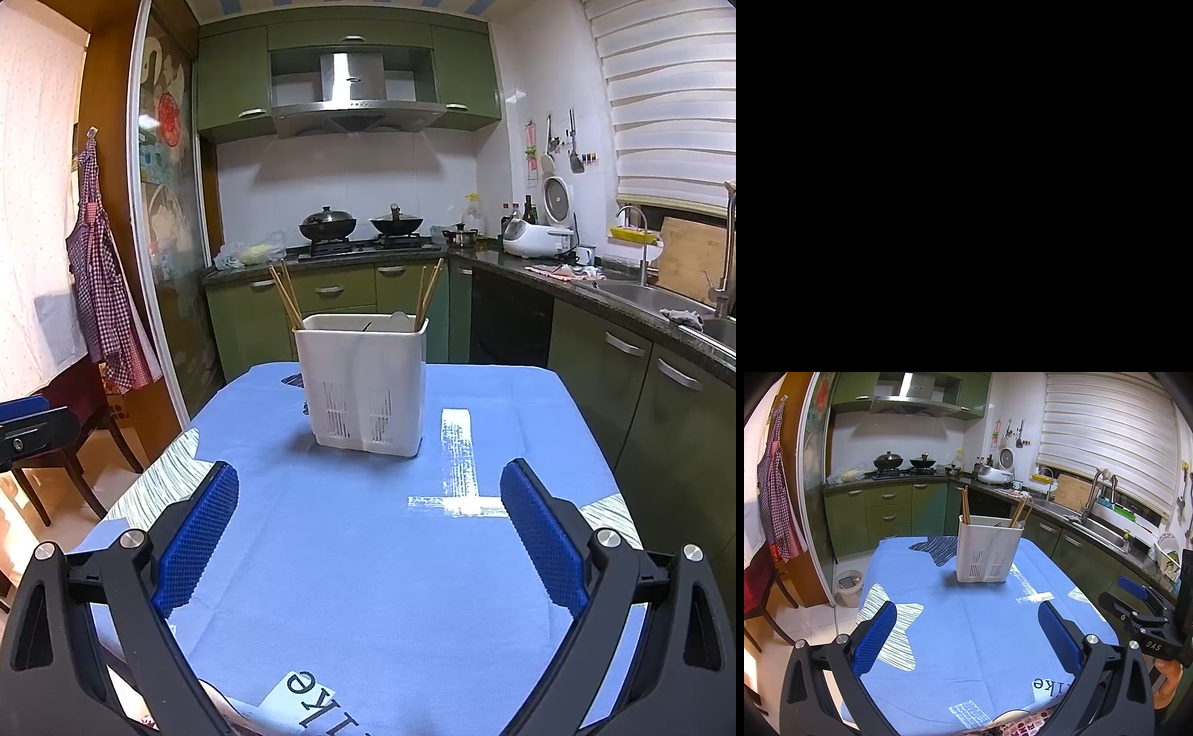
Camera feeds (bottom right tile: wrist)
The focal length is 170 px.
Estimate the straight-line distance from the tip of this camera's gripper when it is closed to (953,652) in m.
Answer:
0.189

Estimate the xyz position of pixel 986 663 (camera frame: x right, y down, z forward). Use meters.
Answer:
(0.033, 0.183, 0.252)

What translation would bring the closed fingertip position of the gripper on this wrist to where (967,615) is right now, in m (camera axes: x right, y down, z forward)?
(0.001, 0.089, 0.209)

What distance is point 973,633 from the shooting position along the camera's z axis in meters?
0.303

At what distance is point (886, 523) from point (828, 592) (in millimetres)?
877

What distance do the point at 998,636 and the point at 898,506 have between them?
155.3cm

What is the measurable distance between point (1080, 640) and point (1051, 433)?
6.012ft

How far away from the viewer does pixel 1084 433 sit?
94.3cm

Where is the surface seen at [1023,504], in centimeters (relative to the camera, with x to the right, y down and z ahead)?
(13.6, -12.2, 38.7)

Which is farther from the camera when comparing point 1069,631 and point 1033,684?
point 1033,684

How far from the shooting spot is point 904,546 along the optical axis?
0.540 metres

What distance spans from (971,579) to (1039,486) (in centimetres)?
140.1

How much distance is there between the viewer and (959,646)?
0.275 metres

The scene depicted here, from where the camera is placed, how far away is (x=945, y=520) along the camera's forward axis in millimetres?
1935

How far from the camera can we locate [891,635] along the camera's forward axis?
0.885 feet

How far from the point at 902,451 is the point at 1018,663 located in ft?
7.189

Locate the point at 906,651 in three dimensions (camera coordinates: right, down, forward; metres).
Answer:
(-0.104, 0.164, 0.249)

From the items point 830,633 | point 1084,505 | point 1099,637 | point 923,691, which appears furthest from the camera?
point 1084,505

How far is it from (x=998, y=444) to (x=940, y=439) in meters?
0.771

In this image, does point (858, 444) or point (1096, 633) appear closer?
point (1096, 633)

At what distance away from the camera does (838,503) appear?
3.778 ft

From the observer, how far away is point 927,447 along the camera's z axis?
5.981 feet

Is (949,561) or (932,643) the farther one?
(949,561)

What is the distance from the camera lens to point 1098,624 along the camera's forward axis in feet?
1.083

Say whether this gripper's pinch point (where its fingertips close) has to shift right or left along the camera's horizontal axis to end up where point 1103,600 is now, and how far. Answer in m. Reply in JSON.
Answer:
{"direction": "right", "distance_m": 0.146}

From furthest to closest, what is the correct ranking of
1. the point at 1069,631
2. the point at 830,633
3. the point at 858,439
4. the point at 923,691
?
the point at 858,439
the point at 830,633
the point at 923,691
the point at 1069,631

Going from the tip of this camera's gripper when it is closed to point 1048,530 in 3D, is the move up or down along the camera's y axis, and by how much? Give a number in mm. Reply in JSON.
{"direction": "up", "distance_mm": 180}
